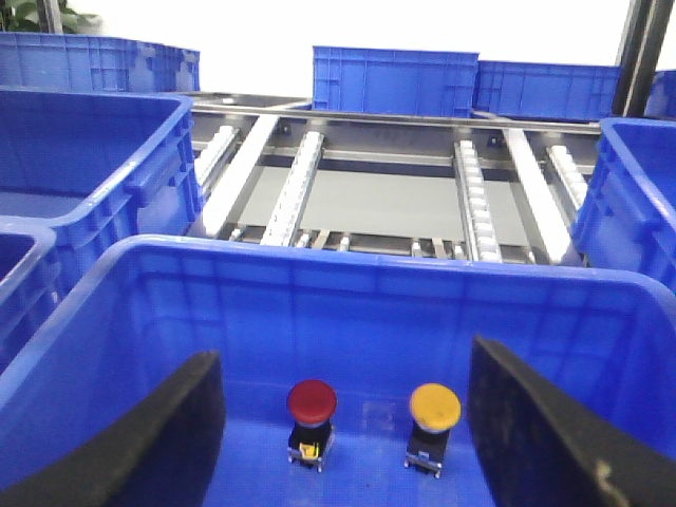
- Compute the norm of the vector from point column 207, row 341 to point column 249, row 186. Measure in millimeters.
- Approximately 421 mm.
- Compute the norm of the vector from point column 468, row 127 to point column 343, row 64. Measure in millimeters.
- Approximately 478 mm.
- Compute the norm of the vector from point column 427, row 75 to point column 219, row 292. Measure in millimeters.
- Approximately 1087 mm.
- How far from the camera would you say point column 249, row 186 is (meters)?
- Maybe 0.858 m.
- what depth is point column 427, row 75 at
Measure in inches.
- Approximately 53.5 in.
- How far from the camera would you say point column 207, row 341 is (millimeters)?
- The camera is 479 mm from point column 207, row 341.
